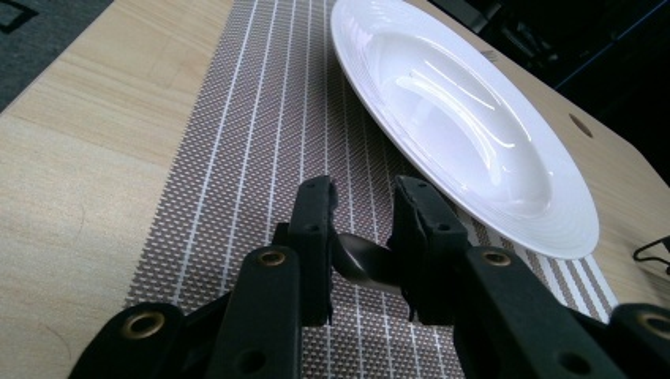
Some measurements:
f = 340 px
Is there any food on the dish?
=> No, it's empty.
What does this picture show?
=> A black robot gripper holds a dark, shiny object over a striped placemat, next to an empty white plate.
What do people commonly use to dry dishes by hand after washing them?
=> A dish towel.
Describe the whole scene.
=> A light wooden table has a woven placemat with pale stripes on it, and a shiny white plate rests on the mat. In front, the two black fingers of a gripper are closed around a dark, curved, glossy object. The background beyond the table is mostly dark, with some grey floor at the upper left.
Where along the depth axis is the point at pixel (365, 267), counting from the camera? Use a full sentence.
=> In camera coordinates, the point at pixel (365, 267) has a depth of 9.4 centimetres.
